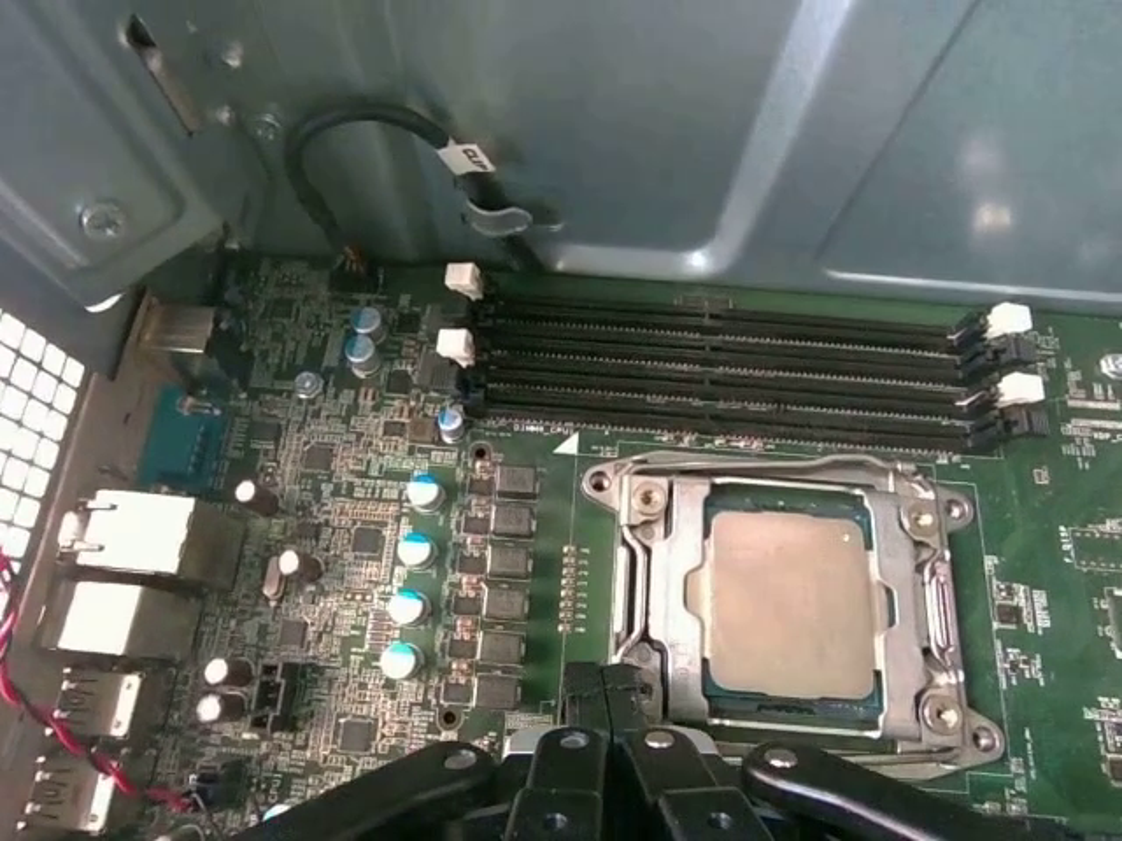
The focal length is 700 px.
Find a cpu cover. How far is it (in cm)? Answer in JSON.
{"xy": [912, 614], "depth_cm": 16.7}
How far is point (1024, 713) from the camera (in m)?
0.166
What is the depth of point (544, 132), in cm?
16.2
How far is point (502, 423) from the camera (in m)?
0.189
